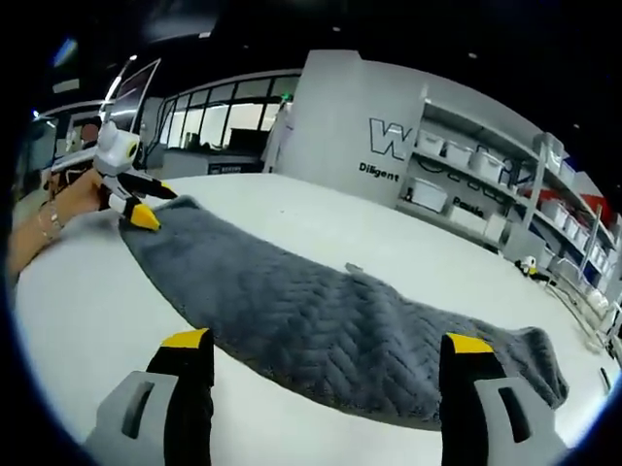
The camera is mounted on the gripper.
I want to know how far the spot at [413, 204] is from the camera. Answer in a sentence.
=> It's 1.94 metres away.
Which is the closer of the two, the spot at [290, 143] or the spot at [243, 77]? Answer in a sentence.
=> The spot at [290, 143] sits closer.
Who is nearer to the camera, the spot at [260, 71] or the spot at [330, 108]? Answer in a sentence.
=> The spot at [330, 108] is closer.
whats closer to the camera the spot at [306, 386] or the spot at [269, 163]
Answer in a sentence.
=> The spot at [306, 386] is closer.
How far does the spot at [269, 163] sit from the spot at [330, 108]? Tell me briefly.
=> About 1.10 metres, straight-line.
